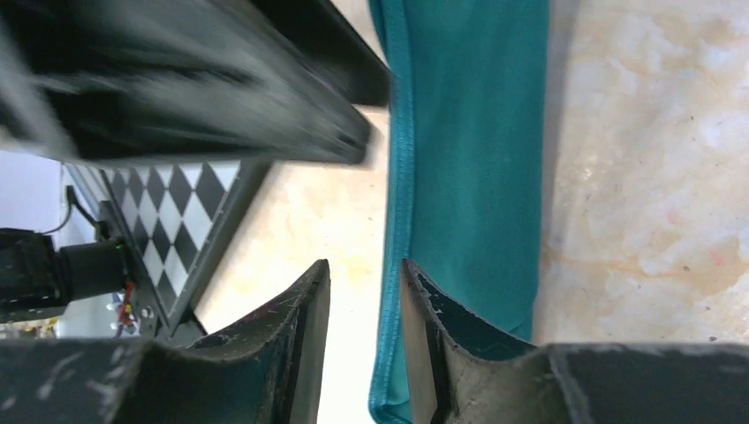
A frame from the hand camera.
Input: Is the gripper currently to the right of the narrow teal-green cloth case at (464, 48), so that it must move left? Yes or no?
Output: No.
Input: If the end effector travels 200 mm straight along where it's pointed, does it stop short of the narrow teal-green cloth case at (464, 48)? Yes or no?
Output: No.
